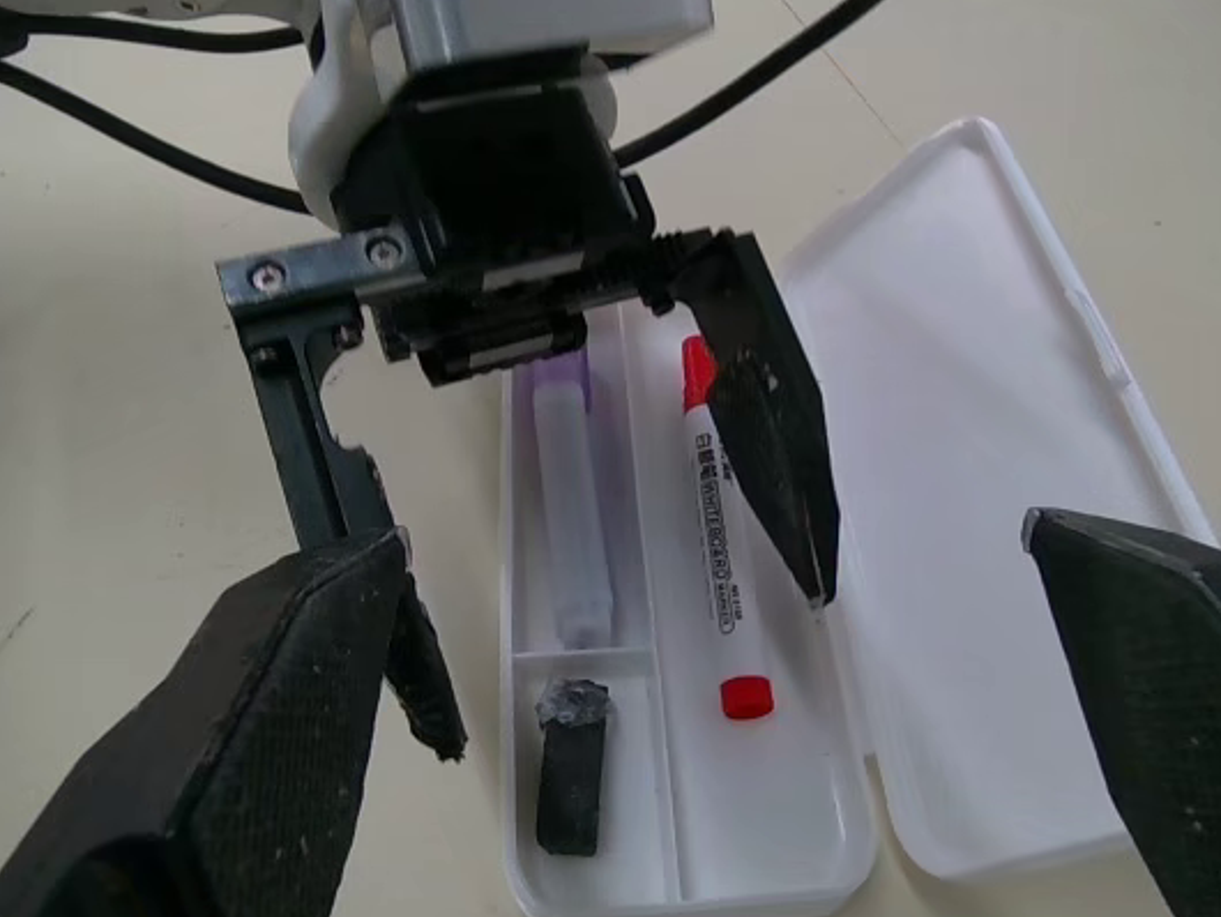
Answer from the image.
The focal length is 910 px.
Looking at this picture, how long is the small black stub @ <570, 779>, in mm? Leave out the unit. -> 41
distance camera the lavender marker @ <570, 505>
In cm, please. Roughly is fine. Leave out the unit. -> 26
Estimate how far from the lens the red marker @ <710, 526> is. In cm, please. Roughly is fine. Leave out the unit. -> 27
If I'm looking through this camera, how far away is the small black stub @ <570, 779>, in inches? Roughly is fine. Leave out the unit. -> 8
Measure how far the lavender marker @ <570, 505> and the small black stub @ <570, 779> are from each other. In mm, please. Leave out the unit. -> 75
